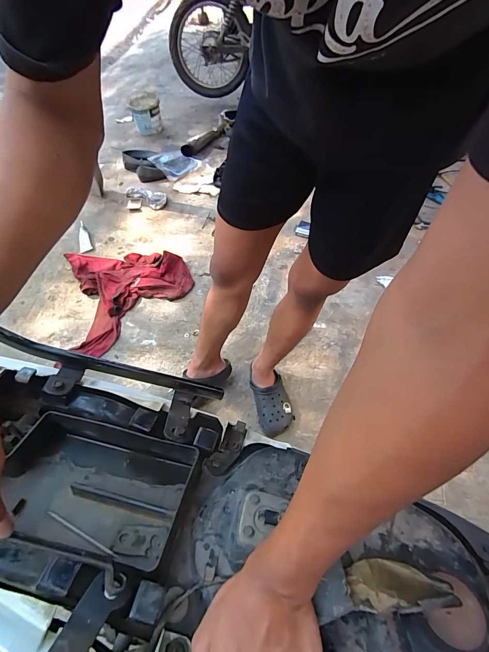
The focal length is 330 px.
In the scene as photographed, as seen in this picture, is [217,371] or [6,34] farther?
[217,371]

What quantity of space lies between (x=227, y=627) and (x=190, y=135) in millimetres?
2654

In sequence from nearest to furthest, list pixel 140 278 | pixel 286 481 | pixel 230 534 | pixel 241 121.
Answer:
1. pixel 230 534
2. pixel 286 481
3. pixel 241 121
4. pixel 140 278

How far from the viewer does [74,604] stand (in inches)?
11.12

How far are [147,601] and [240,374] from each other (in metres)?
0.937

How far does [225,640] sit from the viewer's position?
253 mm

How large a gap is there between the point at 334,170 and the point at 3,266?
1.500 feet

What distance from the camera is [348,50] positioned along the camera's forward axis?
248 millimetres

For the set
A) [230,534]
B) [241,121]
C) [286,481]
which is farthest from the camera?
[241,121]

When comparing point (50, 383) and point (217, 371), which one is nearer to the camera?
point (50, 383)

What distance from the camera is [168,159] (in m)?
2.118

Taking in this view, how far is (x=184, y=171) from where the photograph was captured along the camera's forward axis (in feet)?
6.909

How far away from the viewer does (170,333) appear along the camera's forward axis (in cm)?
133.8

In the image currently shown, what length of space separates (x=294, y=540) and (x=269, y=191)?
1.763 ft

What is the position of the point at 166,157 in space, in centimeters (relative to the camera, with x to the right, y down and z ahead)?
(-49.9, -107.2, 211.6)

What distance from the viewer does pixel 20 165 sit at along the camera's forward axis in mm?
263

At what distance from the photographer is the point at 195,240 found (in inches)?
67.12

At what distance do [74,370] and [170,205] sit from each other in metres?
1.642

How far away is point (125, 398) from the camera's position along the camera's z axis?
17.03 inches

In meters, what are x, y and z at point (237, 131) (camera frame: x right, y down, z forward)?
(-0.012, -0.321, 0.548)

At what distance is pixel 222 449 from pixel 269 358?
2.098 ft

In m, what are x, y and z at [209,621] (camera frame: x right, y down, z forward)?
(-0.029, 0.243, 0.273)

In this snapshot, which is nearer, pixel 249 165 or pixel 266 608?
pixel 266 608
